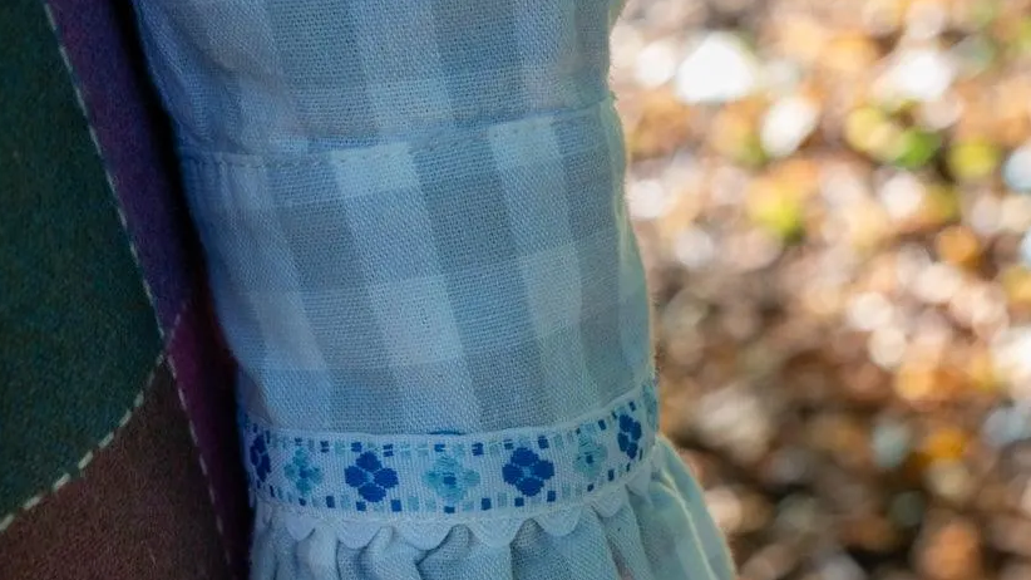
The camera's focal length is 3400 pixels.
### Would you mind estimating how wide the blue floral ribbon trim is? Use metres.
0.017 m

### Let me know the depth of the blue floral ribbon trim. Use metres.
0.712 m

